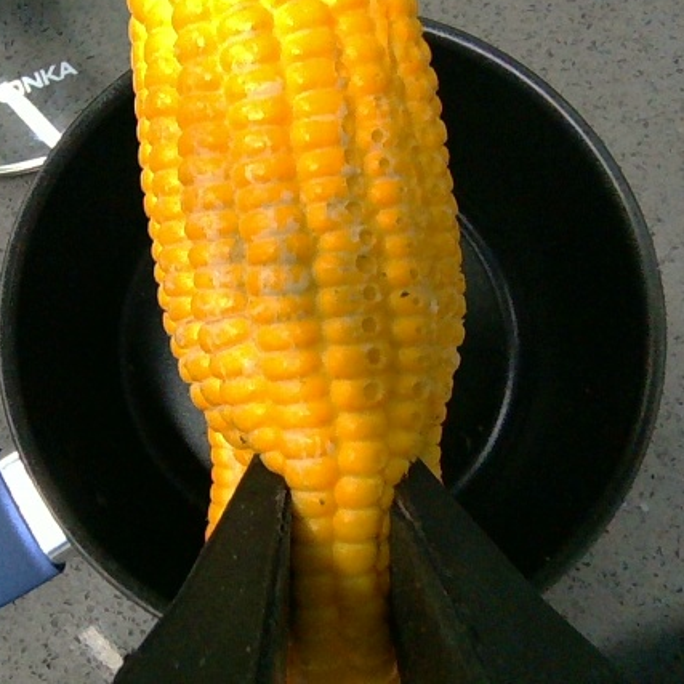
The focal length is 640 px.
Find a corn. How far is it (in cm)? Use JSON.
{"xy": [298, 191], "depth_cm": 8.3}
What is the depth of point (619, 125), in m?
0.252
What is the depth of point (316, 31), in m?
0.083
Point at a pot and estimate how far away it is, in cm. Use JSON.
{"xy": [117, 498], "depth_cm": 18.6}
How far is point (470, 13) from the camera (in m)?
0.265
